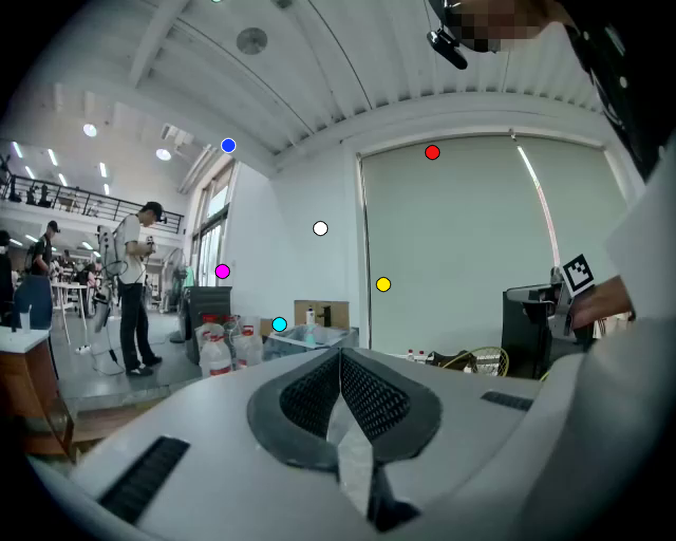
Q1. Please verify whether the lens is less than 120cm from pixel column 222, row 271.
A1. No

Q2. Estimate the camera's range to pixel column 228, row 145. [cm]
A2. Approx. 129cm

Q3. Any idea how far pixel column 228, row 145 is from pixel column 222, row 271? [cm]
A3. Approx. 193cm

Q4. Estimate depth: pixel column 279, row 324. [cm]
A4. Approx. 166cm

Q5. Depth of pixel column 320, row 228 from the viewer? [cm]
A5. Approx. 152cm

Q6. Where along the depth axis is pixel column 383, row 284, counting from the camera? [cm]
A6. Approx. 142cm

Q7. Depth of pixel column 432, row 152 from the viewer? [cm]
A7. Approx. 125cm

